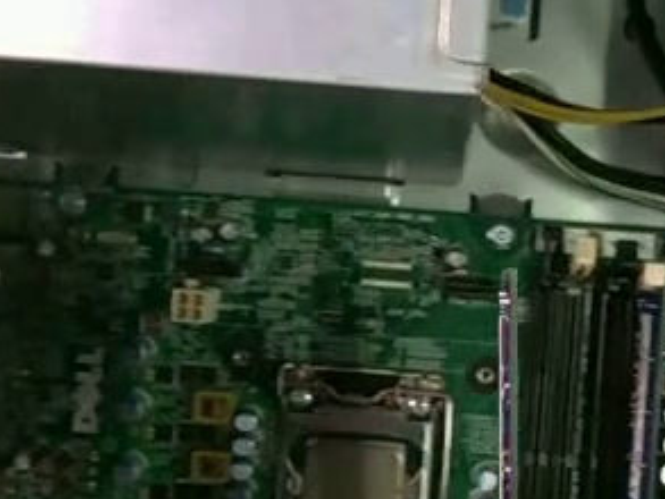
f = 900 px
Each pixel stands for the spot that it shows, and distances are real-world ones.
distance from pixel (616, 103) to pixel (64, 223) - 7 inches.
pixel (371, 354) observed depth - 11 inches.
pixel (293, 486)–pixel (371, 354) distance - 2 inches.
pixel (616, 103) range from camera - 11 inches.
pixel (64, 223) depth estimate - 11 inches.
